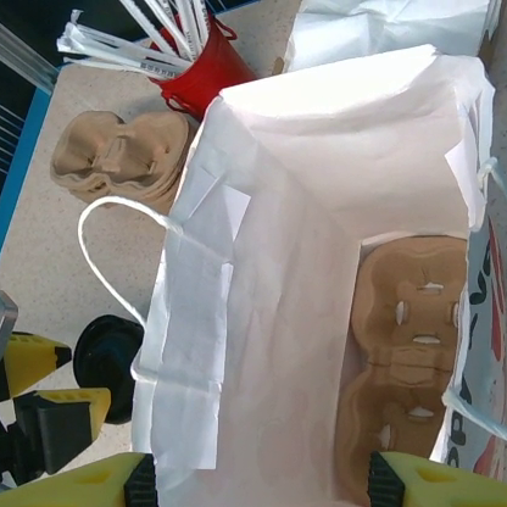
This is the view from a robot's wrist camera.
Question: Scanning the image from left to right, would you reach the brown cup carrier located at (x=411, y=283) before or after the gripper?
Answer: After

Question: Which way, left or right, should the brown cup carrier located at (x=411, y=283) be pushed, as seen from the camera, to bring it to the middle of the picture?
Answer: Left

